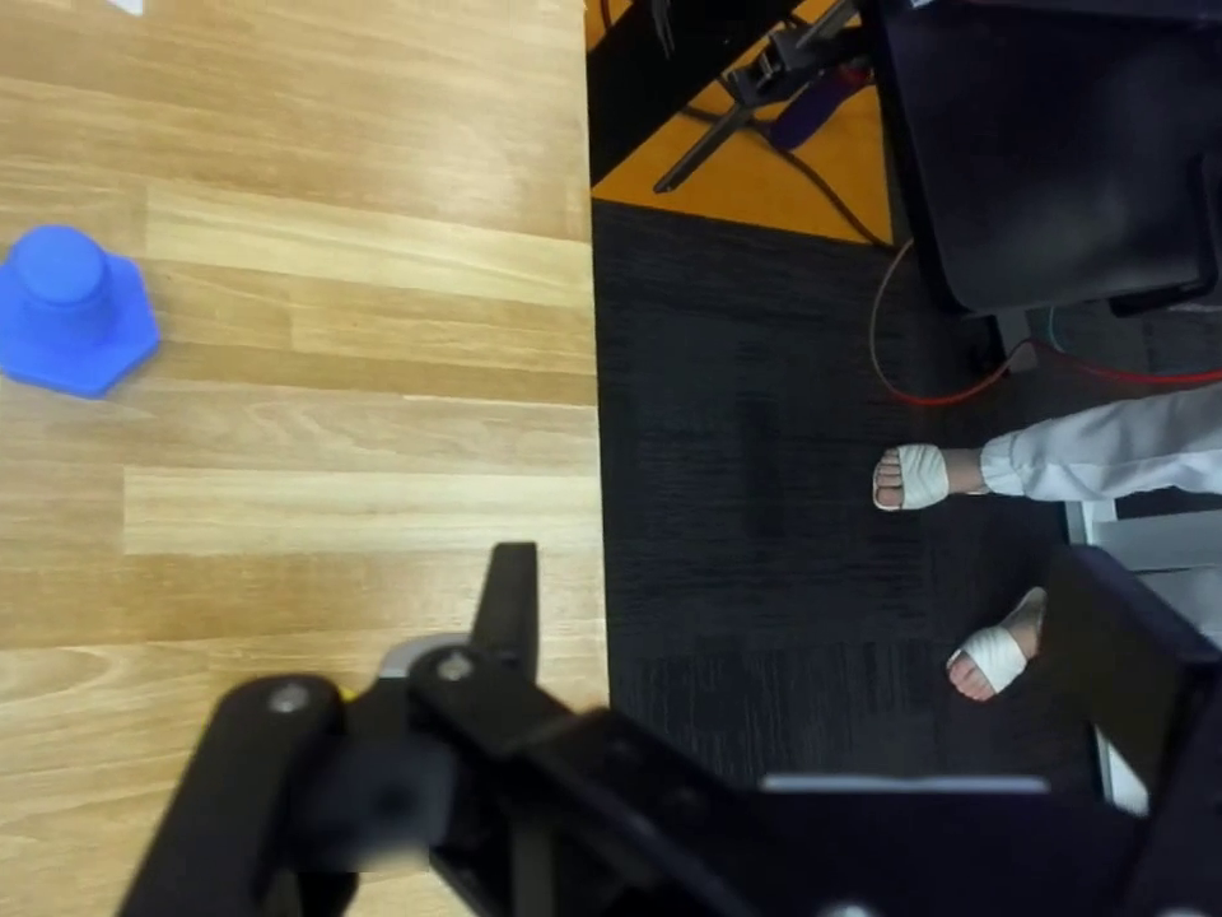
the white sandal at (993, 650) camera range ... 56.6 inches
